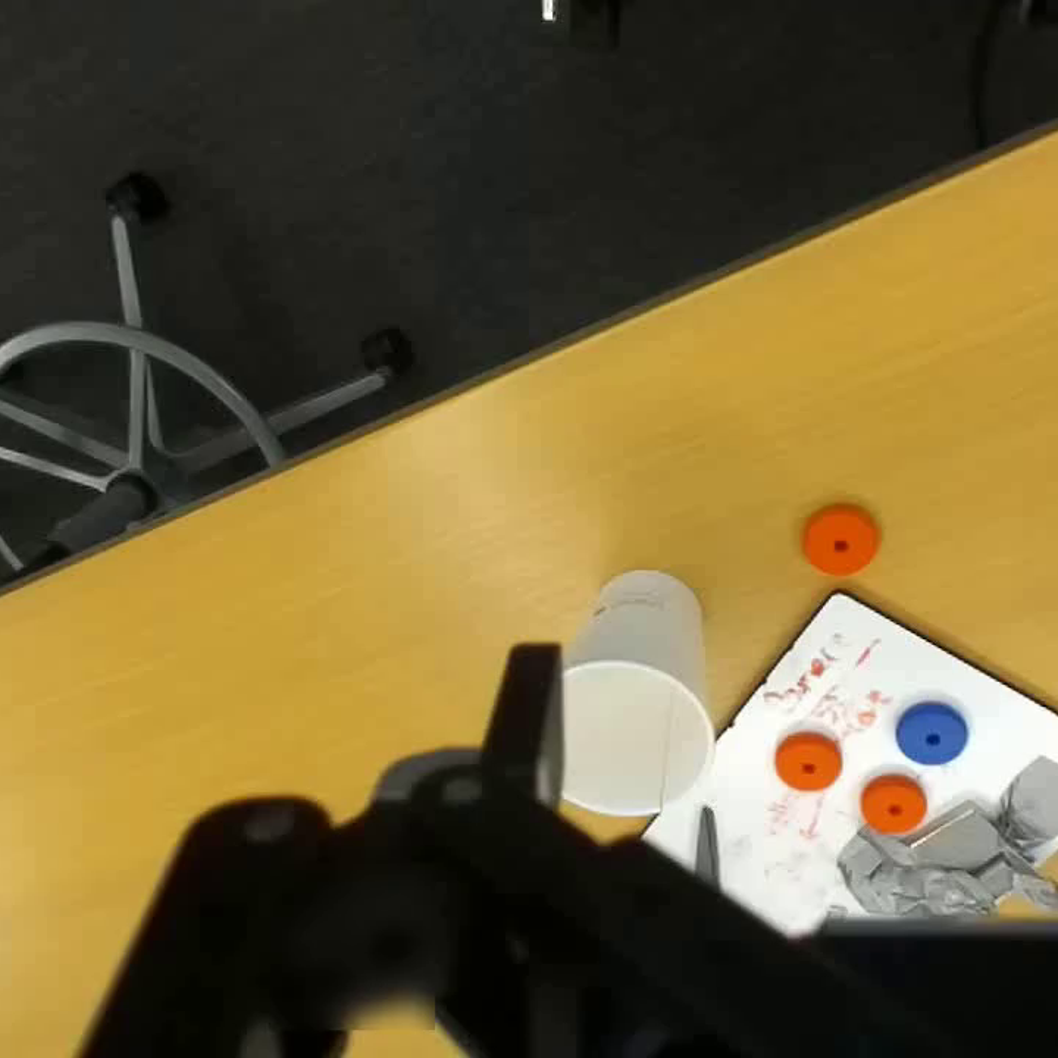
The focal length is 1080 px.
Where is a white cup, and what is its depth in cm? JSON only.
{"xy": [637, 725], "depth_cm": 52.4}
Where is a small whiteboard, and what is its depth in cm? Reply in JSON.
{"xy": [858, 670], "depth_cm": 57.9}
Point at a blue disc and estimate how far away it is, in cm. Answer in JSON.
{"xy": [930, 732], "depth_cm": 58.0}
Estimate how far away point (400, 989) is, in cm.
11.5
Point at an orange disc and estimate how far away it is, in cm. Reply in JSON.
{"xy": [839, 534], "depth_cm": 54.0}
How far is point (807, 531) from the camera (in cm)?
54.8
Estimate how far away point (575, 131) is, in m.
1.49
